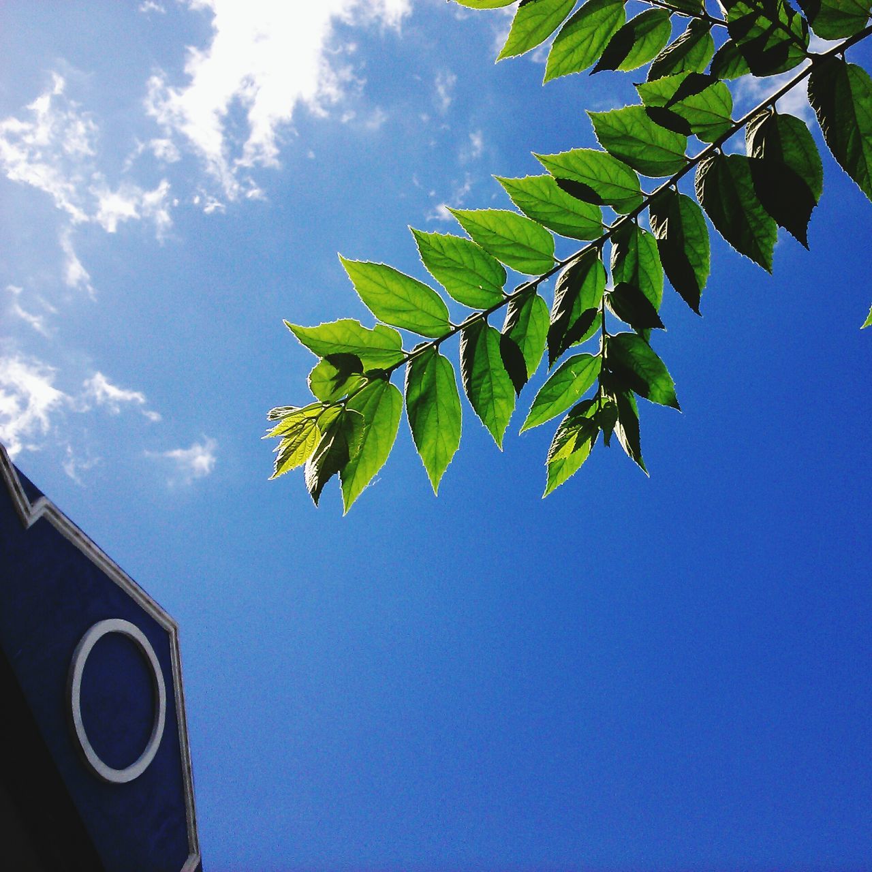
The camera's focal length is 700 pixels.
For this photo, is the metal ring or pixel 580,291 closer to the camera? Reply in plain English.
Pixel 580,291 is closer.

Please tell me the depth of pixel 45,670 as seen from the camera. Use centimeters. Reply in plain English.
Roughly 323.7 centimeters.

Quick check: how far is pixel 580,291 from the metal ring at 78,701? Use centimeters. Reply in plain English.
That's roughly 357.8 centimeters.

Pixel 478,316 closer than 40 centimeters to the lens? True or false?
False.

So how far away from us is pixel 512,238 in this picture? Use centimeters. Reply in plain English.
Estimated at 72.5 centimeters.

What distance separates pixel 512,238 from pixel 45,670? Use centimeters. Reply in plain English.
roughly 339.6 centimeters

